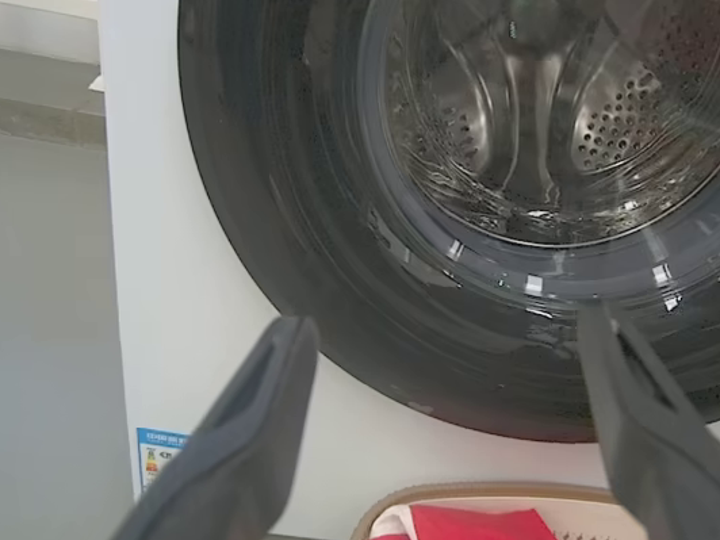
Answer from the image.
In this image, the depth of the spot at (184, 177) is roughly 42.3 centimetres.
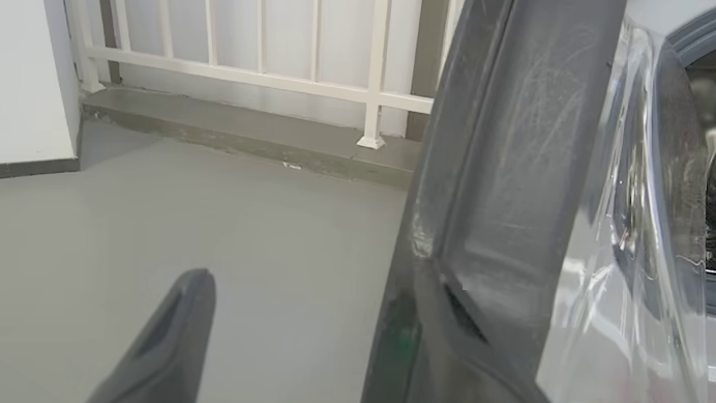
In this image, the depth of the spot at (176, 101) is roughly 155.4 centimetres.
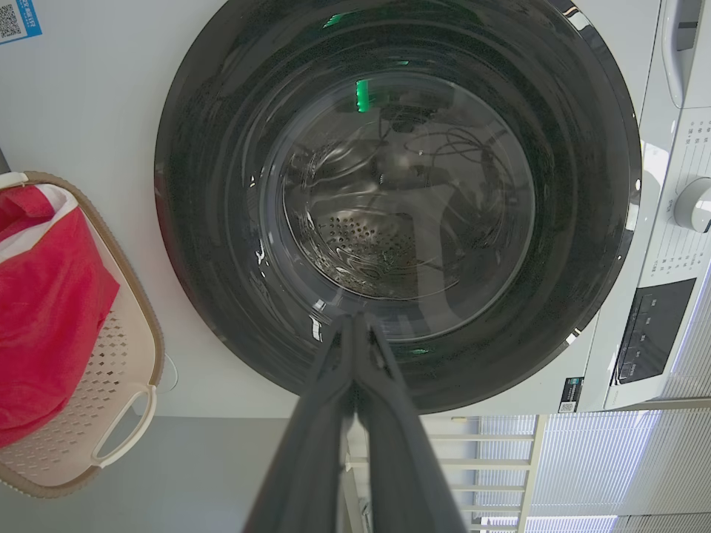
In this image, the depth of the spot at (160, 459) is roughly 63.4 centimetres.
